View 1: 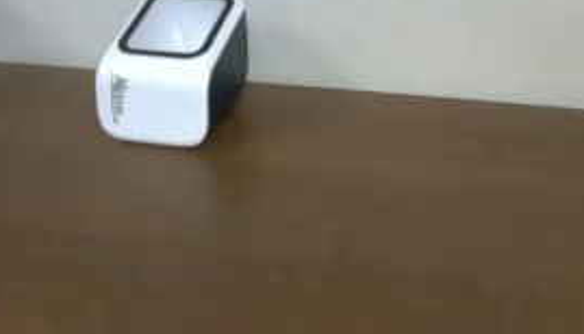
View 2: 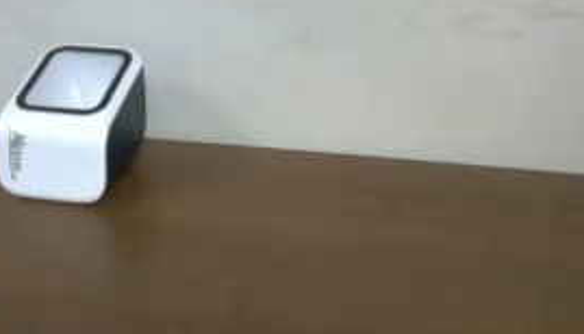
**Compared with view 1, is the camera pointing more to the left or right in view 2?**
Right.

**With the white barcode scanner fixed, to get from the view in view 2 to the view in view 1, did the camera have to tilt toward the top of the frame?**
No.

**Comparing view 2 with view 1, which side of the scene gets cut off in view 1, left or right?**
Right.

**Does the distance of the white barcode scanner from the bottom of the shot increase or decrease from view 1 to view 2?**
Decrease.

